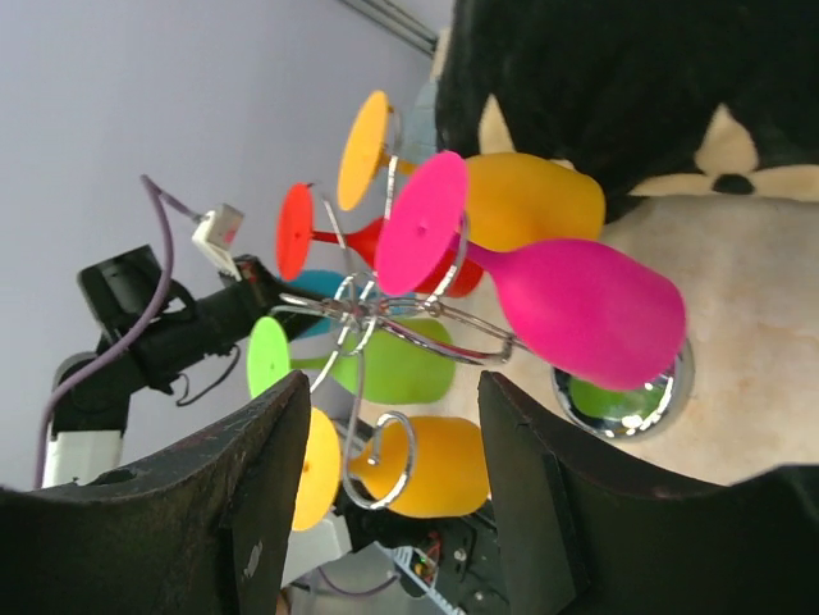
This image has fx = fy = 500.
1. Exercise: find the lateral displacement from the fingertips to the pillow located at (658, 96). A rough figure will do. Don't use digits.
Right: one hundred eighty-one millimetres.
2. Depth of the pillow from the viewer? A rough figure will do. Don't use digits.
Three hundred fifty-two millimetres.
